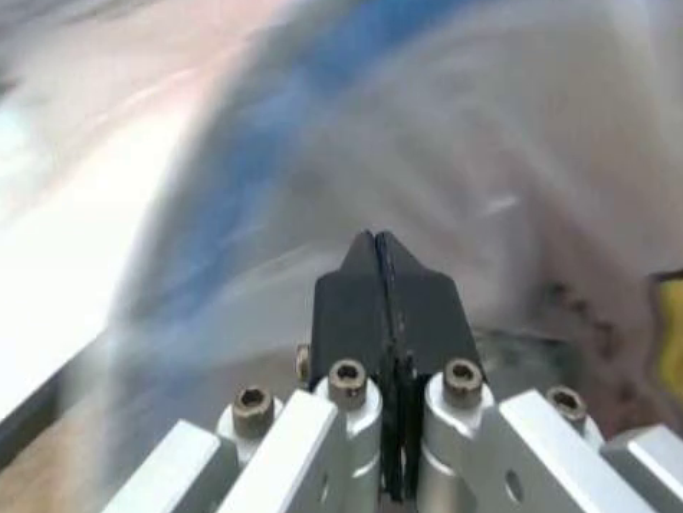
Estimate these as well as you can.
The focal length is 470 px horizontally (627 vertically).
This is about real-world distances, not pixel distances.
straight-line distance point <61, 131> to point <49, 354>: 210 mm
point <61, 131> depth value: 270 mm
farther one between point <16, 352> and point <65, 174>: point <16, 352>
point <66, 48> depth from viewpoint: 237 mm
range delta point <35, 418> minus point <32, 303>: 95 mm
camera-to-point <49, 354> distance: 412 mm
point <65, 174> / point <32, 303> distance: 114 mm
